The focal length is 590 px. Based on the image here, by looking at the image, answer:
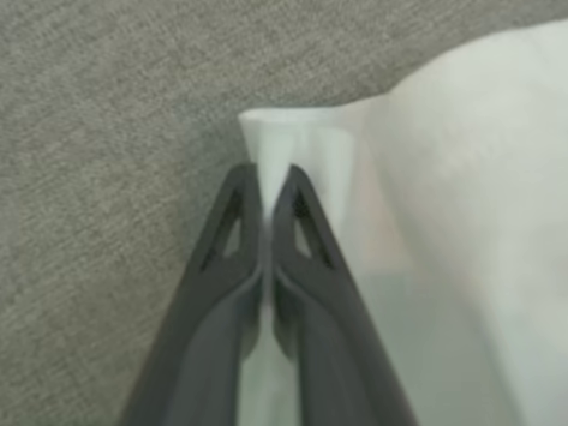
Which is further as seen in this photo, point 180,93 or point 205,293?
point 180,93

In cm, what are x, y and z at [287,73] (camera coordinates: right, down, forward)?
(0.1, -2.9, 11.8)

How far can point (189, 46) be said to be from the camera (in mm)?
116

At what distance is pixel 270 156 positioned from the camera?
0.10 m

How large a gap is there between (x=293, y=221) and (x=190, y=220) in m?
0.03

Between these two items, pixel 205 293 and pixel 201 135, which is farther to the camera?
pixel 201 135

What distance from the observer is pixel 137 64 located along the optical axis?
11.5 centimetres

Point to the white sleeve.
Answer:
(537, 183)

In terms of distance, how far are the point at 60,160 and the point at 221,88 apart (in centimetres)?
3.4

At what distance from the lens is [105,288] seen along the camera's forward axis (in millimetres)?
109

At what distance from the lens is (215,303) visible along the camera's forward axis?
0.254ft

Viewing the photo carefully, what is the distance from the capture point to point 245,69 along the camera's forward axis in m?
0.12

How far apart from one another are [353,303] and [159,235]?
0.05 meters

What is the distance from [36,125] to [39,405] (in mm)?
52

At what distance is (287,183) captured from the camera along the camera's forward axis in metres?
0.10

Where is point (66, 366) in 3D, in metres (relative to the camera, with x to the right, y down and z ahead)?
(-0.039, 0.028, 0.107)

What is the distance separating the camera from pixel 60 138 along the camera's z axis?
0.365 ft
